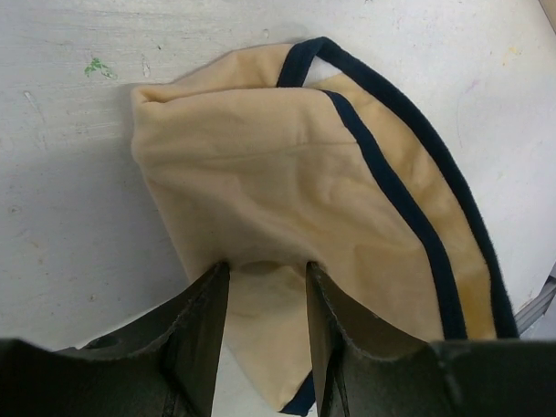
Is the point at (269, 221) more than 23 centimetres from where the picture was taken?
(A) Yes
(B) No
B
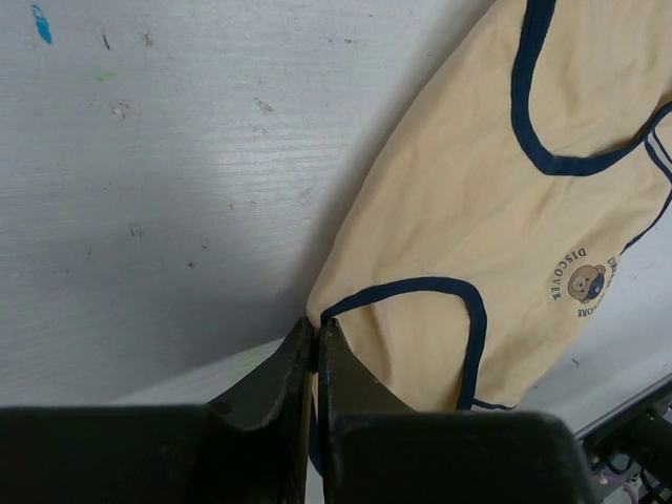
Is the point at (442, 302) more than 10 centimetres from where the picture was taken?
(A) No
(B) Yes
B
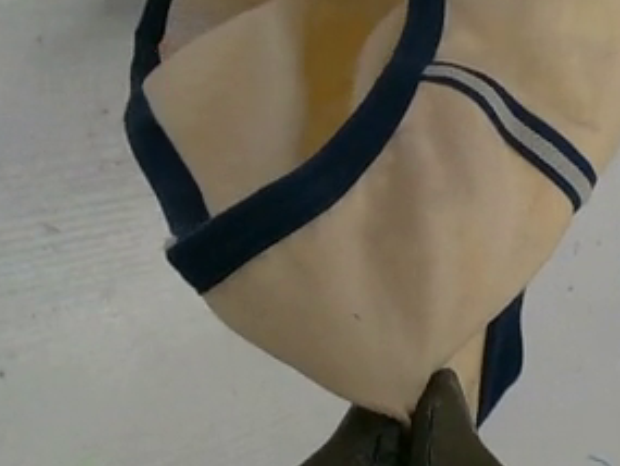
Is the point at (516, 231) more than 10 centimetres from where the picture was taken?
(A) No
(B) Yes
B
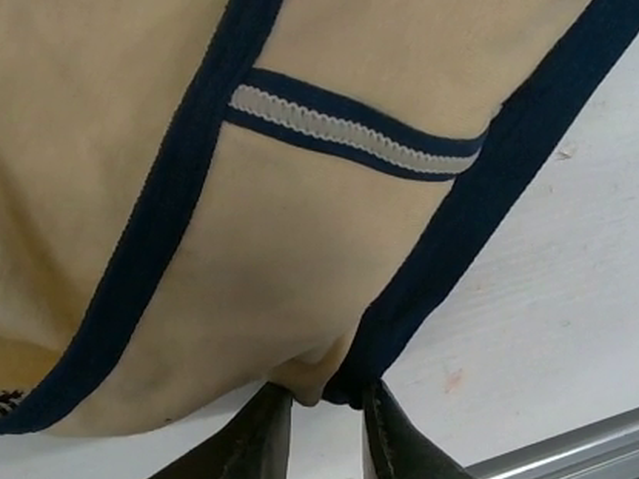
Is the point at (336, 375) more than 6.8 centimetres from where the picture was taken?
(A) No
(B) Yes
B
